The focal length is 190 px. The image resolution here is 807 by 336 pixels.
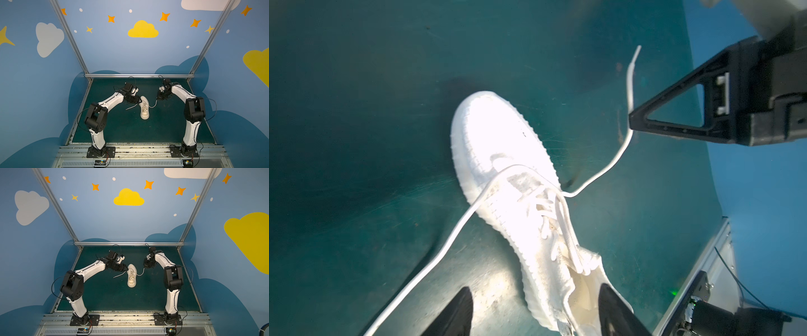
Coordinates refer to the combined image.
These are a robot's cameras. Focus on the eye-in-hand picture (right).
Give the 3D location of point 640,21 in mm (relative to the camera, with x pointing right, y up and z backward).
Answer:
(185, 265, -328)

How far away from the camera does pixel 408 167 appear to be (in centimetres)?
15.5

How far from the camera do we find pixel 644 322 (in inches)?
13.12

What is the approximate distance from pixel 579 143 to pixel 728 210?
1.791ft

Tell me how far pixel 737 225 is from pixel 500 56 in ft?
2.317

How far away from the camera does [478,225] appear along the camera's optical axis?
0.604ft

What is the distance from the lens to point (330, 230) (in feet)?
0.432

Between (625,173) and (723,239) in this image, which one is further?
(723,239)

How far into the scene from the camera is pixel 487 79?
0.189 meters

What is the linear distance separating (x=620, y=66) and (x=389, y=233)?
1.183 feet

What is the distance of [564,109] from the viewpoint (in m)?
0.240

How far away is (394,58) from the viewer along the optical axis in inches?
5.93

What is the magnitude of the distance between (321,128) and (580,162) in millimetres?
243

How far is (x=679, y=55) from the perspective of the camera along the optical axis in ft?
1.330

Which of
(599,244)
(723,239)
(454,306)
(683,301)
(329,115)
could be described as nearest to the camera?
(454,306)

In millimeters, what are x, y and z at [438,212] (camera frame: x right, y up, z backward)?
(-84, -24, -167)

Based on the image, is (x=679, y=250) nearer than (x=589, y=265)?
No

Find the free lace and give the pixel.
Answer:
(443, 250)
